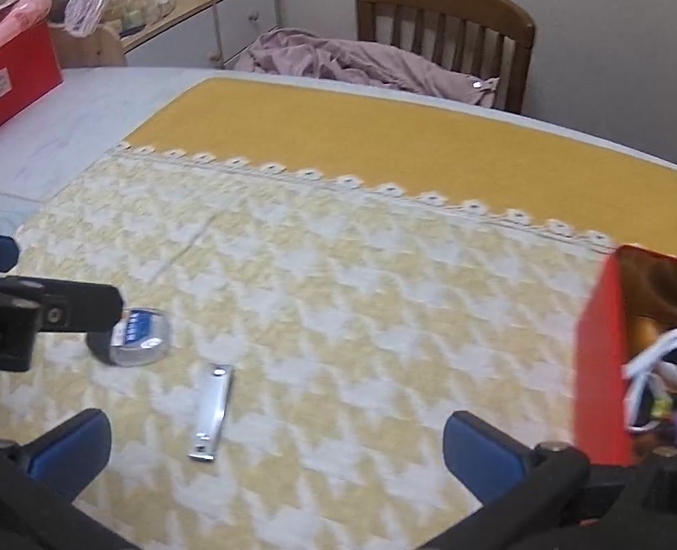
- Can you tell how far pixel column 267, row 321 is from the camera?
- 31.8 cm
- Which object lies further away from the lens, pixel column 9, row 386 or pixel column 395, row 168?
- pixel column 395, row 168
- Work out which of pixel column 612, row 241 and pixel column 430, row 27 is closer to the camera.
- pixel column 612, row 241
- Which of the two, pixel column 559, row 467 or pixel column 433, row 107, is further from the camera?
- pixel column 433, row 107
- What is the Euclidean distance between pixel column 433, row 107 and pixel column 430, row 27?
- 66.8 cm
